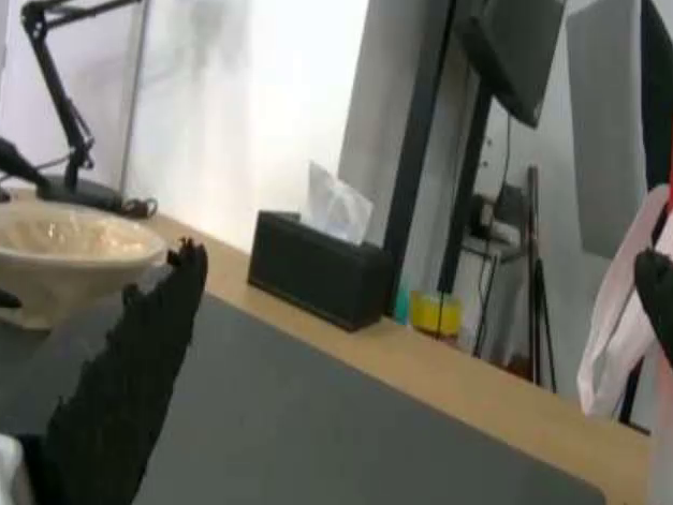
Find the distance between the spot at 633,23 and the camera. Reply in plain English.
148.3 cm, roughly.
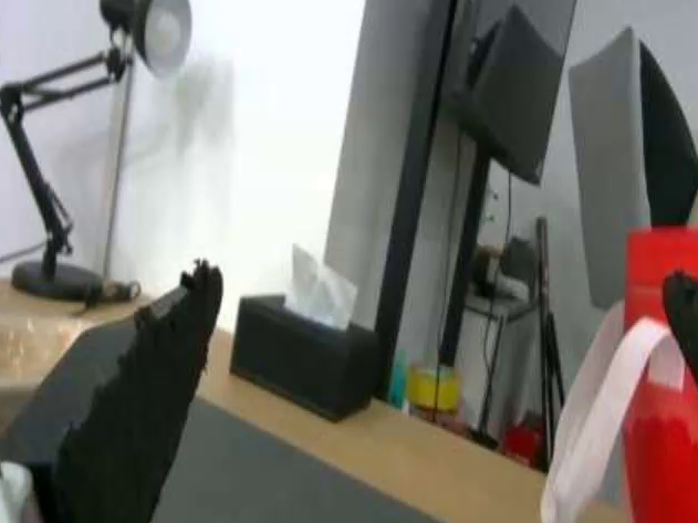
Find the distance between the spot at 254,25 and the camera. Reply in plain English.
106.0 cm, roughly.
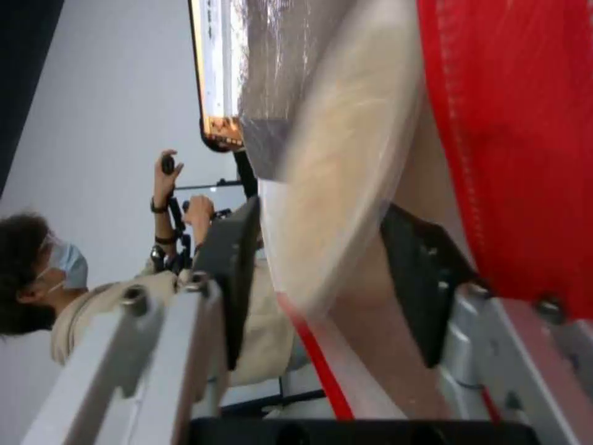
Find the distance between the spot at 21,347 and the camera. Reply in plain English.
240.4 cm, roughly.
